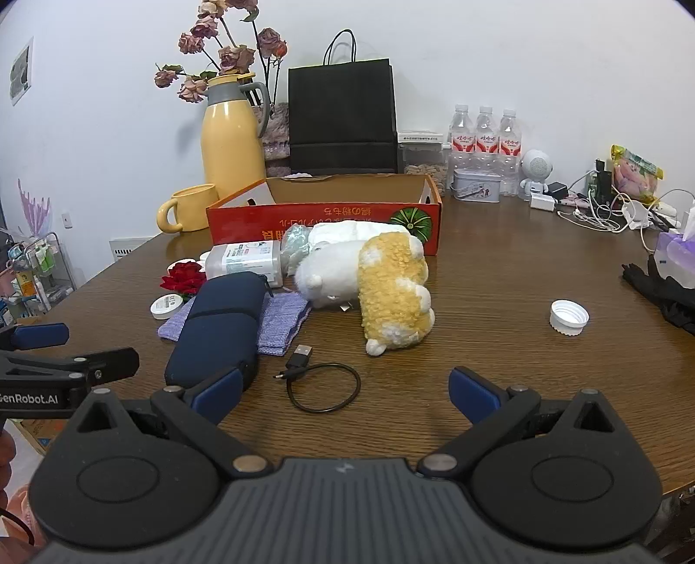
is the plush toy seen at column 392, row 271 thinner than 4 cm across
No
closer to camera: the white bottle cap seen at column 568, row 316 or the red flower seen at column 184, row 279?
The white bottle cap sits closer.
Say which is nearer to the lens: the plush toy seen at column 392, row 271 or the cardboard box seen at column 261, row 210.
The plush toy is nearer the lens.
